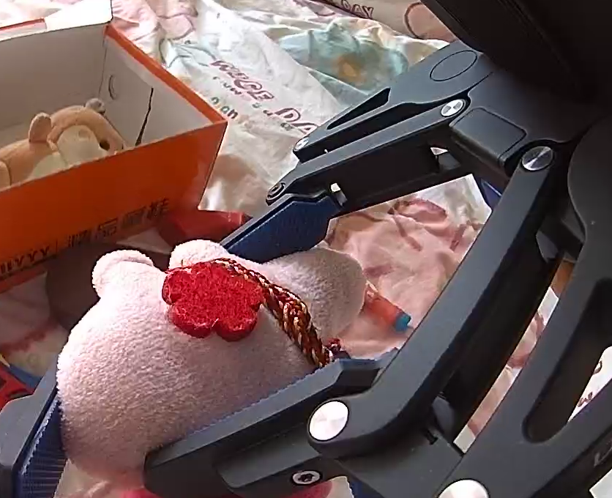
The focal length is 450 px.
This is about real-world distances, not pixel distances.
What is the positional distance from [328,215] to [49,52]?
32.8 cm

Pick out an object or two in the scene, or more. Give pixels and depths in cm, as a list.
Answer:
- orange cardboard box (51, 212): 23.1 cm

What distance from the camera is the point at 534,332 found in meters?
0.382

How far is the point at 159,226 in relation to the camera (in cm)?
32.7

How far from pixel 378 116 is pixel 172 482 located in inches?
4.61

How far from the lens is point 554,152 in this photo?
3.05 inches

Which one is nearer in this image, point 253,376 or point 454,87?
point 253,376

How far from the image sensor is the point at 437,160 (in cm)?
12.2

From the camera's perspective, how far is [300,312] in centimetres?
11.3

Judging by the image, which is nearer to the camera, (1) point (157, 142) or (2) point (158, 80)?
(1) point (157, 142)

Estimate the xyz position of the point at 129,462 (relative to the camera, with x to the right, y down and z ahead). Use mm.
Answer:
(-34, 45, 81)

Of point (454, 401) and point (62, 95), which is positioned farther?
point (62, 95)

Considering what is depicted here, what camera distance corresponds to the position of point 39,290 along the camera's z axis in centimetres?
25.7

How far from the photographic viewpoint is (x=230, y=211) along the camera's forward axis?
368mm

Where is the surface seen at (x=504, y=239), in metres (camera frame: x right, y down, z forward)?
(0.034, -0.001, 0.071)

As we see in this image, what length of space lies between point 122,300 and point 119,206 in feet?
0.661

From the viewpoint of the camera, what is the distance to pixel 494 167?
0.092m

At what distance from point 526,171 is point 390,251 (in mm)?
321
